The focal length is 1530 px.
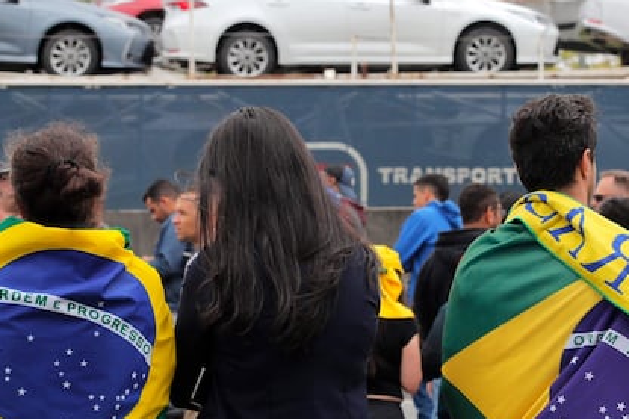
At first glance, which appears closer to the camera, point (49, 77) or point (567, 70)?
point (49, 77)

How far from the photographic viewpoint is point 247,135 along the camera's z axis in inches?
146

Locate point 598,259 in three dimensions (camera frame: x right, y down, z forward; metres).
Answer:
(0.66, 0.12, 3.57)

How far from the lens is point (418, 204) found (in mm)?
10827

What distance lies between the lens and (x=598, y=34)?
22398mm

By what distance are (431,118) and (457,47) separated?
1.59 m

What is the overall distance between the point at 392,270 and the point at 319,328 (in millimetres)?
2616

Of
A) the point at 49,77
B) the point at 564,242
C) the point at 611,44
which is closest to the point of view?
the point at 564,242

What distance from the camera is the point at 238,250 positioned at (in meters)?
3.59

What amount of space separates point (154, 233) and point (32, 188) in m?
15.9

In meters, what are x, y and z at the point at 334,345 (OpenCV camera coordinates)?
(0.05, 0.33, 3.66)

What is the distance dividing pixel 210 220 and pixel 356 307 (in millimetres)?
411

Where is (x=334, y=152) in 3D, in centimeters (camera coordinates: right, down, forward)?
(26, -75, 1987)

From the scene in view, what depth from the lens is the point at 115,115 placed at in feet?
63.8

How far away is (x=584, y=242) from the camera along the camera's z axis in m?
3.60

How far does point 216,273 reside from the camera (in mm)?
3586

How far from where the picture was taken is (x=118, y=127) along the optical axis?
19458mm

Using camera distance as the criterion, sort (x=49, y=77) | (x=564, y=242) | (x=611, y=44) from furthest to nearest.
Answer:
(x=611, y=44), (x=49, y=77), (x=564, y=242)

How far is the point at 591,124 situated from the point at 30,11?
1668cm

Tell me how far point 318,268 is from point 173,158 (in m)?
15.9

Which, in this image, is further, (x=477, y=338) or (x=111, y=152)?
(x=111, y=152)

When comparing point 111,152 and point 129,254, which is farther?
point 111,152

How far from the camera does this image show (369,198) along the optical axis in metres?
20.0
